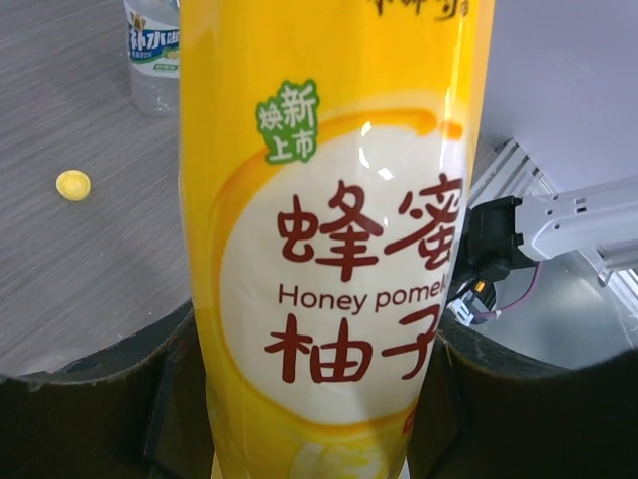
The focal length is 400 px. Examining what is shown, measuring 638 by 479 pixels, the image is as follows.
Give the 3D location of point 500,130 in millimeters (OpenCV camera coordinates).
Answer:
(339, -203, 738)

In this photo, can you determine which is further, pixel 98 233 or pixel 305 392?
pixel 98 233

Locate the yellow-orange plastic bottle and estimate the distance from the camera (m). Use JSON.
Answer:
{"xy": [318, 252], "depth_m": 0.070}

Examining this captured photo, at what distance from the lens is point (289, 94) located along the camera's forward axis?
0.207 ft

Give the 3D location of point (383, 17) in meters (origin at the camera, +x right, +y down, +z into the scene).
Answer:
(0.010, -0.034, 0.060)

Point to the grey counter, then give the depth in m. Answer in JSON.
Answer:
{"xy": [56, 302], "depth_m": 0.374}

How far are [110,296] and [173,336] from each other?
34.5cm

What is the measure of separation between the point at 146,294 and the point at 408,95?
15.87 inches

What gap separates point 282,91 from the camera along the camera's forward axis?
0.208ft

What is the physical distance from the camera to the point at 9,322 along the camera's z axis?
356mm

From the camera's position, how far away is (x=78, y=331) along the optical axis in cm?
37.5

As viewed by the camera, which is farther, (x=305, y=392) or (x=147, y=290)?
(x=147, y=290)

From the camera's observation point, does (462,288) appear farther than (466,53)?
Yes

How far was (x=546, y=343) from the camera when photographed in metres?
0.621

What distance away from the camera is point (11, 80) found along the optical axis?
0.415 meters

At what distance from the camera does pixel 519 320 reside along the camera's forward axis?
2.002ft

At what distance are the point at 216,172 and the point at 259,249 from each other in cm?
1.6

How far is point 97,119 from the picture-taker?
439mm
